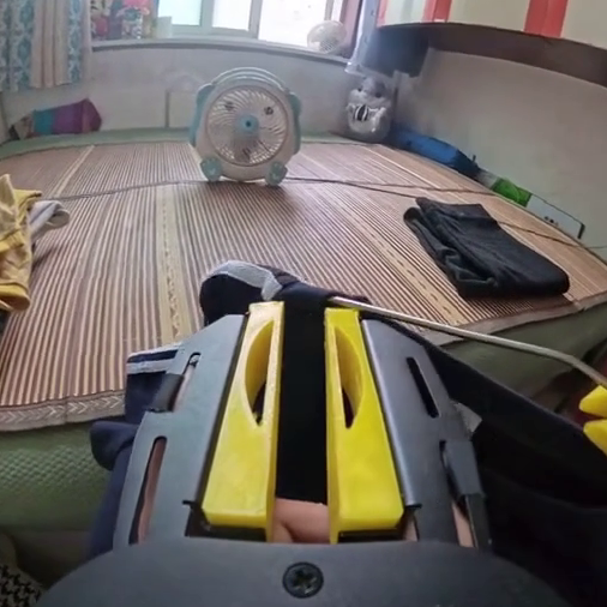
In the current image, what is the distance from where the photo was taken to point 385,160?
5.843ft

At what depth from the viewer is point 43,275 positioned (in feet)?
1.899

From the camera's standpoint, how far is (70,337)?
1.532 feet

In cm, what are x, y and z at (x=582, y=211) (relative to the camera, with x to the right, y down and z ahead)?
(151.8, -52.5, 143.4)

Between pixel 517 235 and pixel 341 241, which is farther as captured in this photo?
pixel 517 235

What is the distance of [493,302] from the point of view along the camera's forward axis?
0.722 metres

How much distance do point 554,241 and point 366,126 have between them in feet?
4.982

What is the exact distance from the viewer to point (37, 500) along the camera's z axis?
1.030 ft

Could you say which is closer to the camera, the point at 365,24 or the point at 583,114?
the point at 583,114

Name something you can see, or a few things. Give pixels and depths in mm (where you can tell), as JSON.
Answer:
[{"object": "navy short sleeve", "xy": [557, 491]}, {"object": "folded black garment", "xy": [485, 245], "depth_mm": 883}, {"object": "metal wire hanger", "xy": [473, 338]}, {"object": "bamboo mat", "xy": [209, 221], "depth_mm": 844}, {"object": "small fan", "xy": [247, 127], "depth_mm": 1049}]

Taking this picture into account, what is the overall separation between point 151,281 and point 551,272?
1022 mm

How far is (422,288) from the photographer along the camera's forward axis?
73.5 centimetres

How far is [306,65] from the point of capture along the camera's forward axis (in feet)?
6.838

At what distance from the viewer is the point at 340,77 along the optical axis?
221.2 centimetres

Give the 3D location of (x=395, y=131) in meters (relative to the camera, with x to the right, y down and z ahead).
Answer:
(0.672, -1.282, 2.279)

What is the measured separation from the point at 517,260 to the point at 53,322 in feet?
3.623

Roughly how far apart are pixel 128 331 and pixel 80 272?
220 mm

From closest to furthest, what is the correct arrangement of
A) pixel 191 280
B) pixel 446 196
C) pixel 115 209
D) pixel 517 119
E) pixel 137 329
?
pixel 137 329, pixel 191 280, pixel 115 209, pixel 446 196, pixel 517 119
